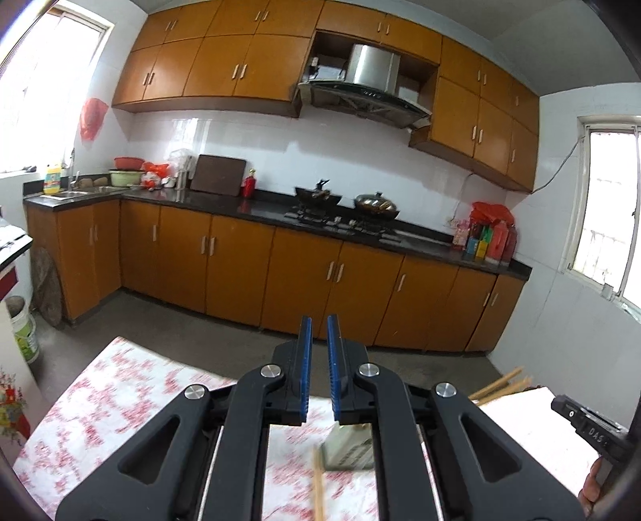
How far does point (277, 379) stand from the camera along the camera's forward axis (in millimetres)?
74

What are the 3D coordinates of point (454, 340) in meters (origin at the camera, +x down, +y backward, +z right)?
(0.600, -1.597, 1.015)

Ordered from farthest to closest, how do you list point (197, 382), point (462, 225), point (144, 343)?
1. point (462, 225)
2. point (144, 343)
3. point (197, 382)

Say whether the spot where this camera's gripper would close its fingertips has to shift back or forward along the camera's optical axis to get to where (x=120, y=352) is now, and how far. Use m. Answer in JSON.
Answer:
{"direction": "forward", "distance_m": 0.217}

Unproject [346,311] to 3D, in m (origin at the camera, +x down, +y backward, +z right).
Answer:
(0.315, -1.496, 0.163)

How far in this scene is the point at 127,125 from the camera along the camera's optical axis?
1517mm

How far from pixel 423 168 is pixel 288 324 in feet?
5.154

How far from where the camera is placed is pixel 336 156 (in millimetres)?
1753

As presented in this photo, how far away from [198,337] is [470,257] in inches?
77.83

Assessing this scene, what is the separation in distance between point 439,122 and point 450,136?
0.124 meters

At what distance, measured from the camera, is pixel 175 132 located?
1.650m

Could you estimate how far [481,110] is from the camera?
1.281 m

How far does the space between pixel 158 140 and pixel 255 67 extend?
3.679 feet

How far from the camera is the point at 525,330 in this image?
135.3cm

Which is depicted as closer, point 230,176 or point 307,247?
point 307,247

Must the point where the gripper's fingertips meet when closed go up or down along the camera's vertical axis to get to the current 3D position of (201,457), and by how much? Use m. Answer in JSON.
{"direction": "down", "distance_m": 0.020}

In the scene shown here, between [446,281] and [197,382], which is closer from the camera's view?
[197,382]

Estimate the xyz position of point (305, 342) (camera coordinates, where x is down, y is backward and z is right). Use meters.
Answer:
(0.034, -0.099, -0.006)

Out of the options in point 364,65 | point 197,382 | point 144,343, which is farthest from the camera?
point 364,65

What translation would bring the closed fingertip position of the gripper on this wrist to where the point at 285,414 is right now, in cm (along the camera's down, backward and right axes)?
(1.3, 6.6, -1.0)

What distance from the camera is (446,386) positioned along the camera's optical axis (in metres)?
0.063

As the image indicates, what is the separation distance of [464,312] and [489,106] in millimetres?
1579

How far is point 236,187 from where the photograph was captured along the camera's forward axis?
173.8 centimetres

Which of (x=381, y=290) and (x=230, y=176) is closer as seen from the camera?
(x=381, y=290)

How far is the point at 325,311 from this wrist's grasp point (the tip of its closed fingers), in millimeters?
1393

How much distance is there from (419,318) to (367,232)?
0.668 metres

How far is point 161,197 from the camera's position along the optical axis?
4.388 ft
